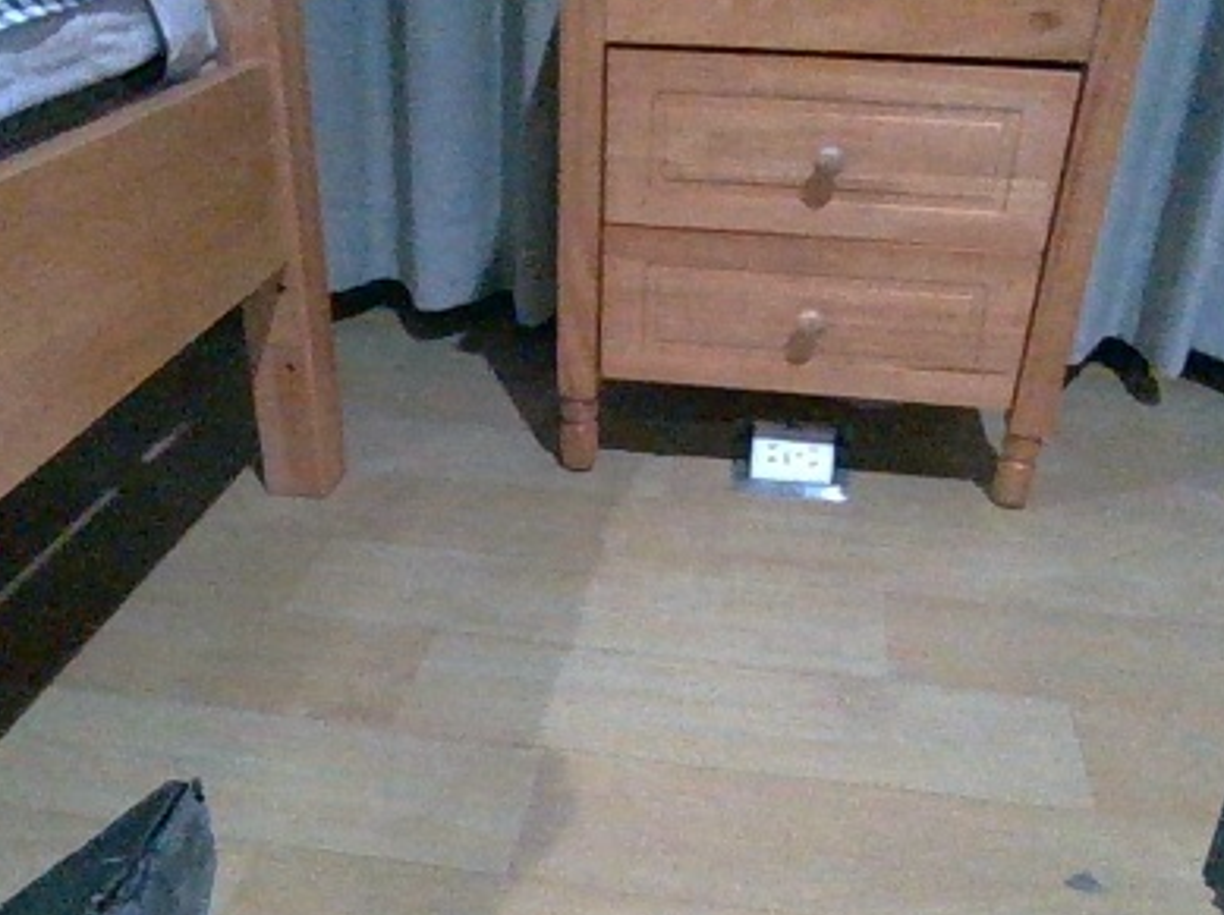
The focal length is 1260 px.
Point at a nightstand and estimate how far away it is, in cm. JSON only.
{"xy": [841, 130], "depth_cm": 100.4}
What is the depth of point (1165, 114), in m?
1.228
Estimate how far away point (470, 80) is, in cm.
130.1
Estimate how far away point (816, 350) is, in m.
1.108
